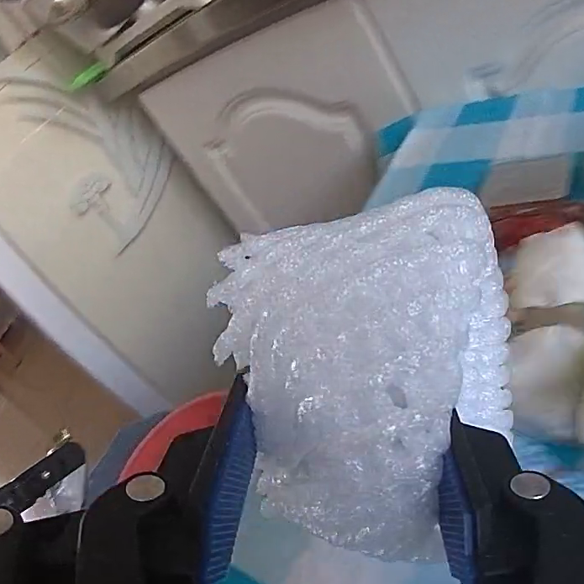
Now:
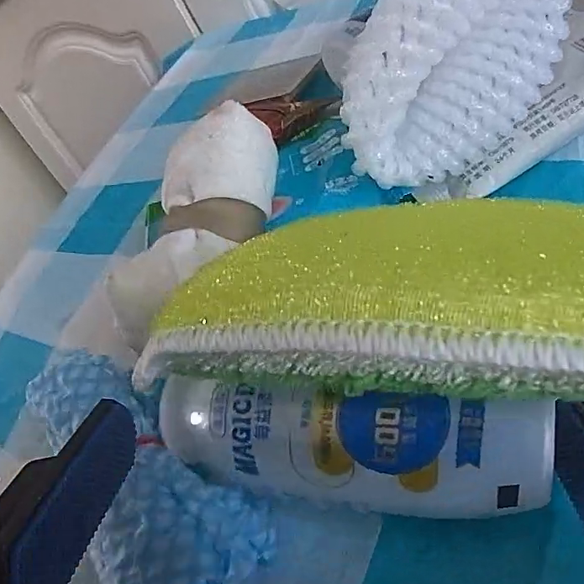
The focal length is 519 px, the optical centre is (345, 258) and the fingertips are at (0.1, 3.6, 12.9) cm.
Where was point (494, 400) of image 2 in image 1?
out of view
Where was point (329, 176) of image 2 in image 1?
out of view
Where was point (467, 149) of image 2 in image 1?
out of view
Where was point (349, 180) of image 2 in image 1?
out of view
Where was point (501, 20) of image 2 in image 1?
out of view
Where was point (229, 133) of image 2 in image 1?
[576, 251]
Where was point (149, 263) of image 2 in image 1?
[531, 351]
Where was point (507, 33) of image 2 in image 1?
out of view
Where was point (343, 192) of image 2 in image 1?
out of view
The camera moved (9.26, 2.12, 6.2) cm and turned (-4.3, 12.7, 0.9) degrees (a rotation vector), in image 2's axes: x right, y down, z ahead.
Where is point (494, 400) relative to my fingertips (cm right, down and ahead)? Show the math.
Same point in image 1: out of view, so can't triangulate
Depth ≈ 9.4 cm
Right of the camera ≈ 2.9 cm
Down from the camera ≈ 2.7 cm
Offset = (right, down, depth) − fingertips = (2.9, 2.7, 9.4) − (0.1, 3.6, 12.9) = (2.8, -0.9, -3.5) cm
Between the fingers? maybe
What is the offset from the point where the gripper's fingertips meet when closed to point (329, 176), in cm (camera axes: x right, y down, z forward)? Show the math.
Same point in image 1: out of view, so can't triangulate
Depth ≈ 19.8 cm
Right of the camera = (x − centre x) × depth / focal length = (329 − 345) × 19.8 / 519 = -0.6 cm
Down from the camera = (y − centre y) × depth / focal length = (176 − 258) × 19.8 / 519 = -3.1 cm
Offset = (right, down, depth) − fingertips = (-0.6, -3.1, 19.8) − (0.1, 3.6, 12.9) = (-0.7, -6.7, 6.9) cm
Between the fingers? no
